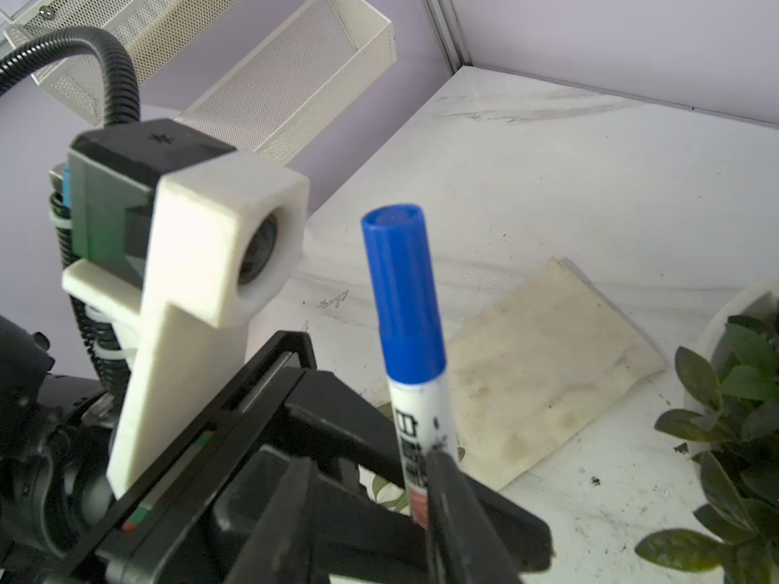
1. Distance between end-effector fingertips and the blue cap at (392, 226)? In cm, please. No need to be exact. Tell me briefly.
6 cm in a straight line.
